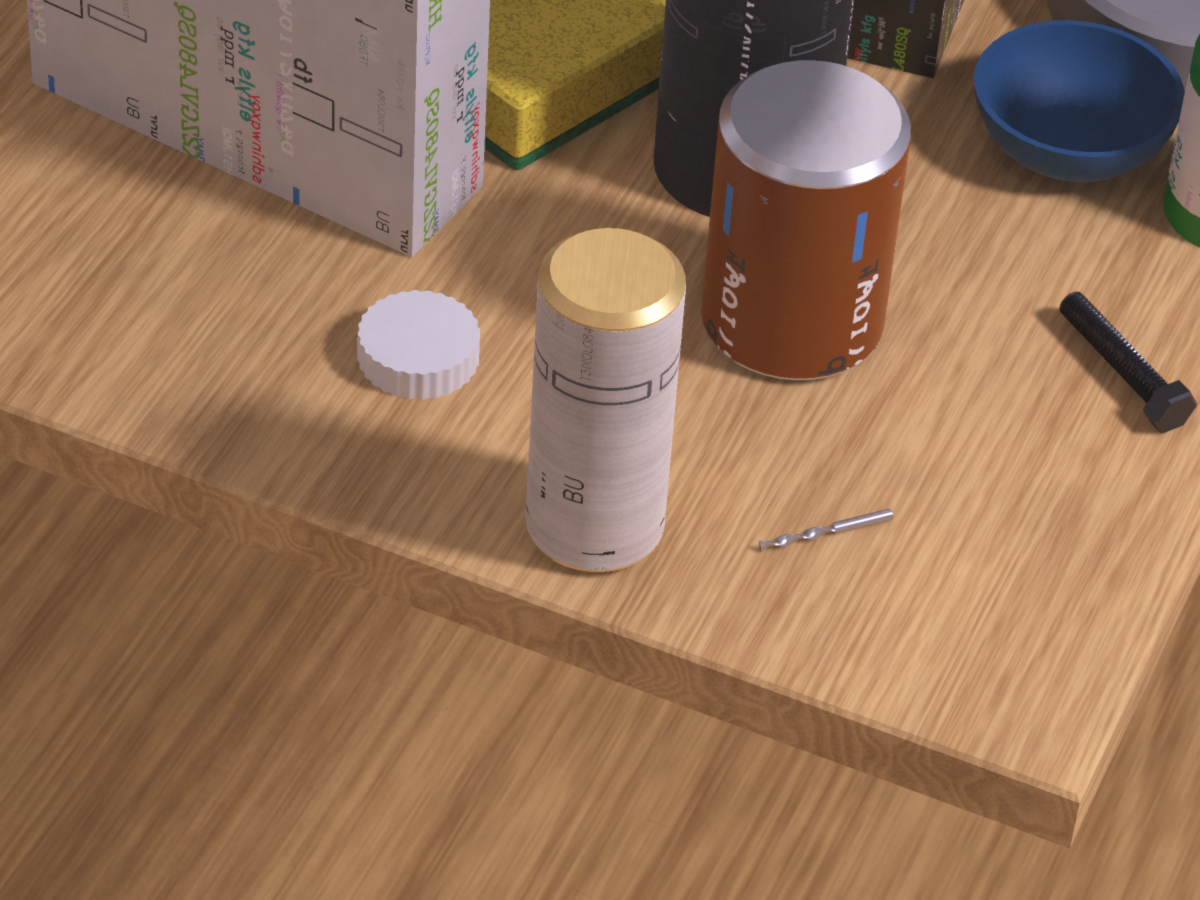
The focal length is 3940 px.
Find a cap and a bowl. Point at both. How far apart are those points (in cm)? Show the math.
Cap: at (418, 344), depth ~ 155.2 cm
Bowl: at (1077, 99), depth ~ 169.1 cm
Difference across the image ~ 29.7 cm
Depth difference = 169.1 - 155.2 = 13.9 cm
Straight-line distance = sqrt(difference across the image**2 + depth difference**2) = sqrt(29.7**2 + 13.9**2) = 32.8 cm
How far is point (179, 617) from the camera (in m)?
2.527
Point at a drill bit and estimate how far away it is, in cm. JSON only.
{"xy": [833, 528], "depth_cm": 150.7}
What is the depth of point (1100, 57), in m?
1.689
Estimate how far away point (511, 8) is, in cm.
166.7
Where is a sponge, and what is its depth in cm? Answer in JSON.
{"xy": [565, 70], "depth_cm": 164.0}
